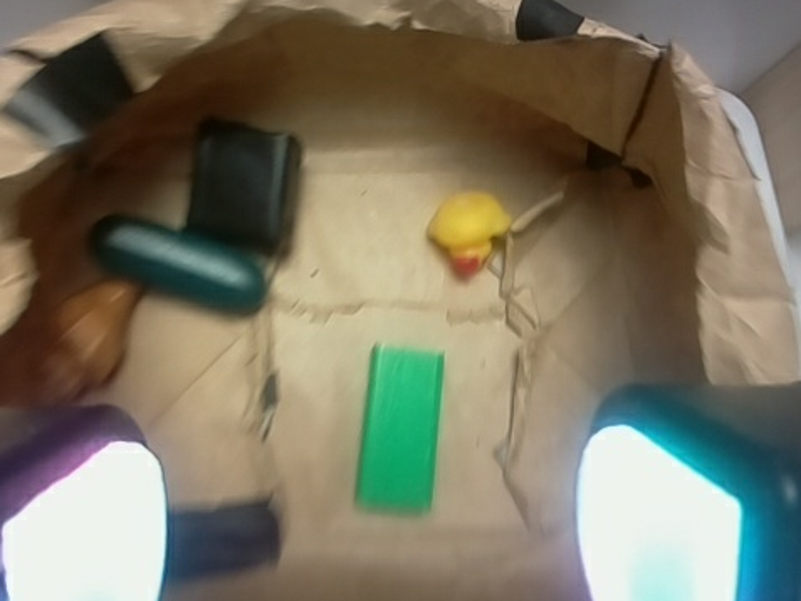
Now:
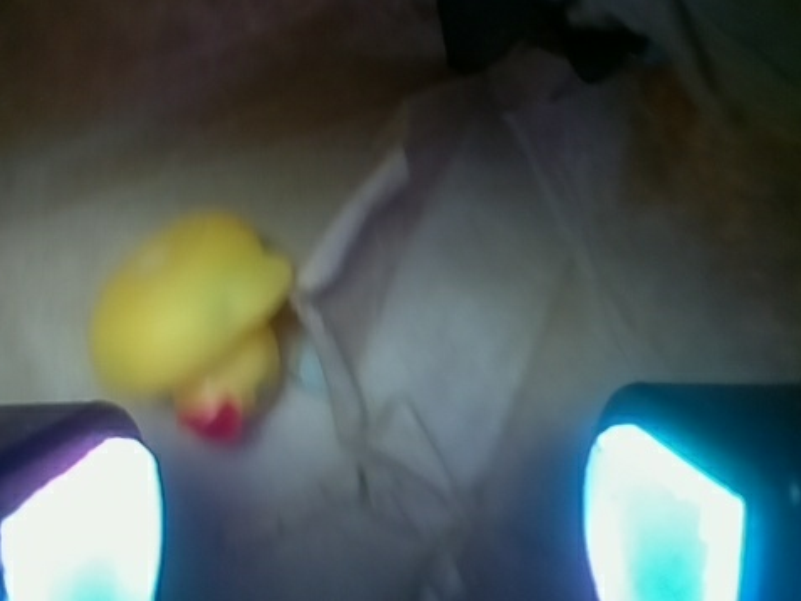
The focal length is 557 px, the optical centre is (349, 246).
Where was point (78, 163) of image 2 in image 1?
[426, 156]
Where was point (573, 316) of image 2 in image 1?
[605, 277]
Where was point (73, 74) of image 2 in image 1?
[438, 121]
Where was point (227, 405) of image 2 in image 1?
[475, 259]
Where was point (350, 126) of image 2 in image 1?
[538, 175]
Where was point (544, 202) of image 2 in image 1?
[608, 230]
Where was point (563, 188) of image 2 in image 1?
[618, 227]
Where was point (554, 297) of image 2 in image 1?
[600, 268]
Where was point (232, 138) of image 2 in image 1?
[489, 165]
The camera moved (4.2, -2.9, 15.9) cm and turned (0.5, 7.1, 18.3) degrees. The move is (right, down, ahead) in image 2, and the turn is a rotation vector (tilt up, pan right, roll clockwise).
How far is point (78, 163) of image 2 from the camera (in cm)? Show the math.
In image 1: (426, 156)
Lens distortion: small
Corrected for the turn = (426, 156) rotated by (-0.5, -7.1, -18.3) degrees = (327, 153)
Shift in x = 327 - 78 = 249 px
Pixels from centre = 327 - 349 = -22 px
Depth = (focal length * move right - pixels from centre * move ahead) / shift = (557 * 4.2 - (-22) * 15.9) / 249 = (2339.4 - (-349.8)) / 249 = 2689.2 / 249 = 10.8 cm
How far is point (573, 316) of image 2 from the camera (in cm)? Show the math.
In image 1: (605, 277)
Lens distortion: small
Corrected for the turn = (605, 277) rotated by (-0.5, -7.1, -18.3) degrees = (524, 213)
Shift in y = 213 - 316 = -103 px
Pixels from centre = 213 - 246 = -33 px
Depth = (focal length * move down - pixels from centre * move ahead) / shift = (557 * (-2.9) - (-33) * 15.9) / (-103) = (-1615.3 - (-524.7)) / (-103) = -1090.6 / (-103) = 10.6 cm
